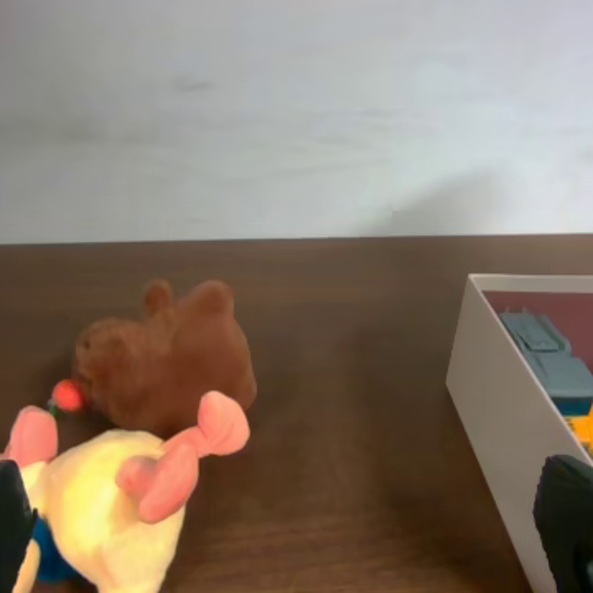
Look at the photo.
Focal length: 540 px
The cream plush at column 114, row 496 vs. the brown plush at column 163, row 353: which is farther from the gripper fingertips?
the brown plush
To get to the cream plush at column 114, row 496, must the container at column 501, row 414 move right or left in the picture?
left
